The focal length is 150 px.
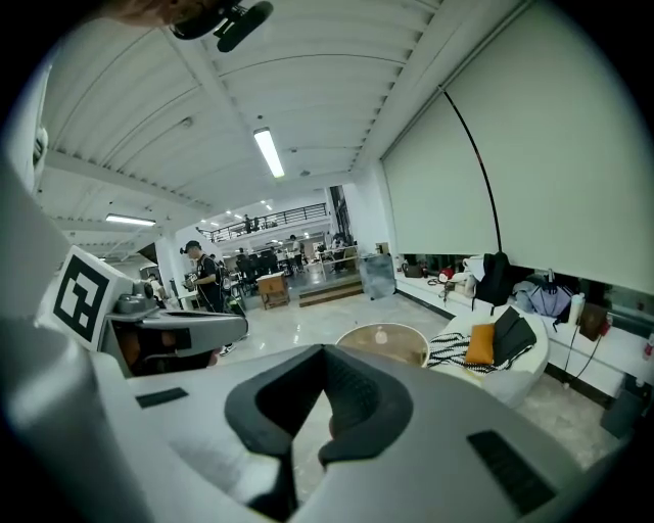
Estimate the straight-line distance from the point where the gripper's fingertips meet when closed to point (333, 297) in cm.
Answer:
312.6

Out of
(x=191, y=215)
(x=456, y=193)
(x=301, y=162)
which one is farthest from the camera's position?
(x=191, y=215)

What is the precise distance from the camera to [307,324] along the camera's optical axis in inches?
91.09

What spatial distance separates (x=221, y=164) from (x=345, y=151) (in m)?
2.248

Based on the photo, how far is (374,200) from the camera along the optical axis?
2841mm

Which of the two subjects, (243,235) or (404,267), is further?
(243,235)

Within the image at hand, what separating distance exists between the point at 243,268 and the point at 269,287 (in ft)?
4.055

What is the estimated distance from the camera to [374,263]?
8.671ft

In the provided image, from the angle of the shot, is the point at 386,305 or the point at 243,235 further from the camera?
the point at 243,235

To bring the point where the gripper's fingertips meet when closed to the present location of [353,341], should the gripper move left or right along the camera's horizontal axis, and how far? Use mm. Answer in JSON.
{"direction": "right", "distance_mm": 196}

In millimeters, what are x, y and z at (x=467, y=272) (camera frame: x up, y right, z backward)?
(-50, 1357, -1191)

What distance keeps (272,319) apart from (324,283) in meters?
1.544

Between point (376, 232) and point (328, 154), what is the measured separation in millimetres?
1821

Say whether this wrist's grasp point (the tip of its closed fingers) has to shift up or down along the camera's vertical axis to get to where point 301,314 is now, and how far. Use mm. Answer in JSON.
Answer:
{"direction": "down", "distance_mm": 817}

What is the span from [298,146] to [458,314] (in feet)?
10.547

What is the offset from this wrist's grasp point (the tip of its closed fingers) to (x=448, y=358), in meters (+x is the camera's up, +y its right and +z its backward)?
(-0.576, 0.840, -0.704)

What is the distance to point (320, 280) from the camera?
4.149 m

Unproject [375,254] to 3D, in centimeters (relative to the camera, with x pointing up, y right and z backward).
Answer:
(23.3, 92.6, -288.3)

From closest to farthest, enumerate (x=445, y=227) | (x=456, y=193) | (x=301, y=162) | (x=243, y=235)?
(x=456, y=193)
(x=445, y=227)
(x=301, y=162)
(x=243, y=235)

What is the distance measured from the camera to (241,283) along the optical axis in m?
3.989

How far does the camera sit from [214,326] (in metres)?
0.127

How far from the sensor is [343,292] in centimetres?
324.7

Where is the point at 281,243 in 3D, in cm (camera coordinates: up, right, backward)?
(75.7, -148.4, -484.0)

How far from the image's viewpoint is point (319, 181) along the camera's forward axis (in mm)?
3432

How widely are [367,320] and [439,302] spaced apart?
98.2 centimetres

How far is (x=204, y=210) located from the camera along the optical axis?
10.139 ft

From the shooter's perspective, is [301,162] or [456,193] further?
[301,162]
